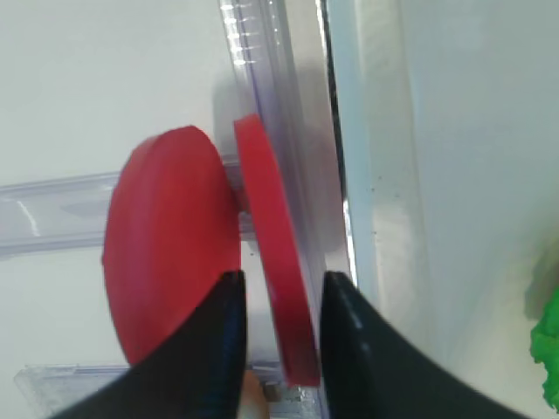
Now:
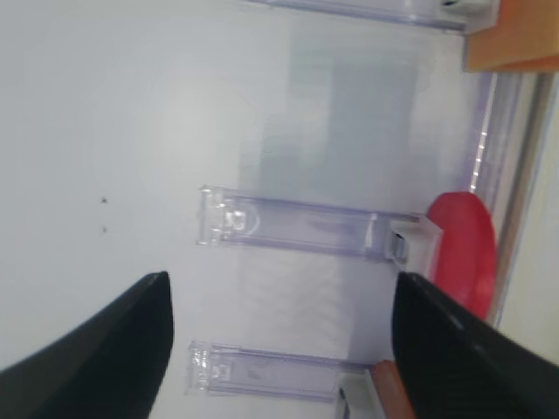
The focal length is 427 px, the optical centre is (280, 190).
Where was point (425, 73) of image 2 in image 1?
out of view
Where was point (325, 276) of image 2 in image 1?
hidden
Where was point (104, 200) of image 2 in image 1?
out of view
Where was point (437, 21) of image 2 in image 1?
out of view
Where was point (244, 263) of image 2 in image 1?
[20, 272]
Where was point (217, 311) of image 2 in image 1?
[26, 330]
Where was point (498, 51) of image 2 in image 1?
out of view
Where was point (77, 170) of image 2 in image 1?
out of view
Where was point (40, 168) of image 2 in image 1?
out of view
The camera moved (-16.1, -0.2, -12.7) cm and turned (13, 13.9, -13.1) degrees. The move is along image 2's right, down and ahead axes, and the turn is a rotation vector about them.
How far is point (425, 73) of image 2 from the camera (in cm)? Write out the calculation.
Match in image 1: out of view, so can't triangulate
Depth by eye ≈ 26.7 cm
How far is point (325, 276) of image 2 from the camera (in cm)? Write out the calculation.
Match in image 1: hidden, so can't triangulate
Depth by eye ≈ 29.5 cm
